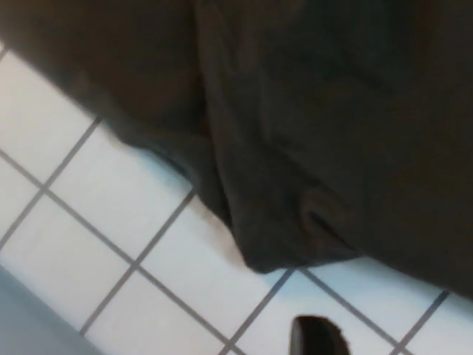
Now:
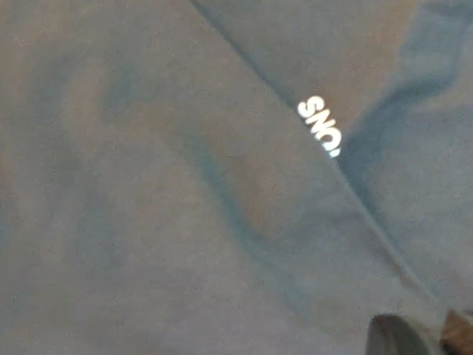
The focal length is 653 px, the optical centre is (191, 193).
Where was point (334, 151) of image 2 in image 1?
out of view
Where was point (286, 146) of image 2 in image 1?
out of view
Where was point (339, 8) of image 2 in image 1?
out of view
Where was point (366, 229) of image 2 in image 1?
out of view
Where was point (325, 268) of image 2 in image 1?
out of view
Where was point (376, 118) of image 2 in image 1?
out of view
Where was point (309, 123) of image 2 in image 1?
out of view
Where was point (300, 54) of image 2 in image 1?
out of view
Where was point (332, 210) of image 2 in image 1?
out of view
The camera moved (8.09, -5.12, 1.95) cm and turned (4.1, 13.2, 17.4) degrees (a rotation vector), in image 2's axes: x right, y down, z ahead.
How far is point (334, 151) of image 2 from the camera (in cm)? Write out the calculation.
Match in image 1: out of view, so can't triangulate
Depth ~ 25.4 cm
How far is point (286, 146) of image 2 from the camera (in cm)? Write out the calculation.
Match in image 1: out of view, so can't triangulate
Depth ~ 25.3 cm
